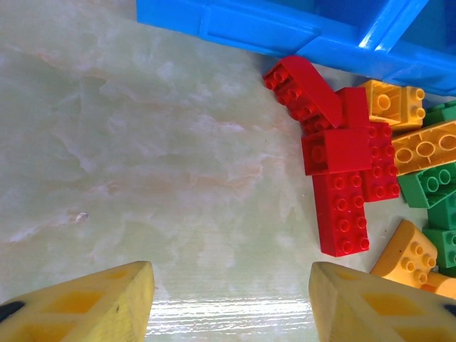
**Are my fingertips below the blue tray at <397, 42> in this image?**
Yes.

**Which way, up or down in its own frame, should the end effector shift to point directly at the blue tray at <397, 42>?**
It's up.

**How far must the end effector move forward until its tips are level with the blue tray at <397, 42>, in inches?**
The blue tray at <397, 42> is 5.8 in ahead.

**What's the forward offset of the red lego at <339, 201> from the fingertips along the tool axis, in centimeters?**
10.6 cm more.

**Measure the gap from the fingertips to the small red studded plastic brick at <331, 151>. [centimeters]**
13.6 cm.

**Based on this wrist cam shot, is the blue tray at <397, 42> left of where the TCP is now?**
No

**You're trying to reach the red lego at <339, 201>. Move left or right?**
It's right for the red lego at <339, 201>.

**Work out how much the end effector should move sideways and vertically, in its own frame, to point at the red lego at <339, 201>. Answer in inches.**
The gripper should go 3.2 in right and 2.0 in down.

